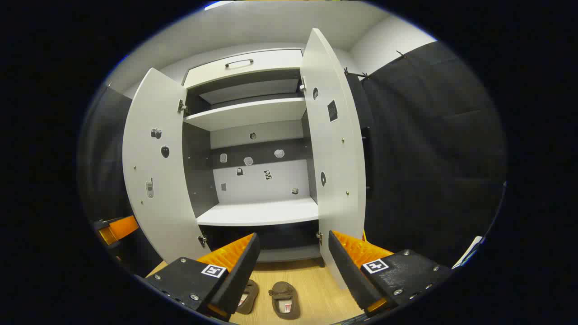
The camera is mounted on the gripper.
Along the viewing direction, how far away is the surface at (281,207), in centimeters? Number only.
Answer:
58.1
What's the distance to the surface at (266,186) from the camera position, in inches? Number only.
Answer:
28.8
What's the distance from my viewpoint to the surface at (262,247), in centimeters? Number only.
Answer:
51.9
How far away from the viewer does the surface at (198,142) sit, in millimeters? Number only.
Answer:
563
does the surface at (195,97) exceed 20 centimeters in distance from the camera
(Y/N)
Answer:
Y
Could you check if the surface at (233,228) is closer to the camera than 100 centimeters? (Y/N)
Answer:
Y
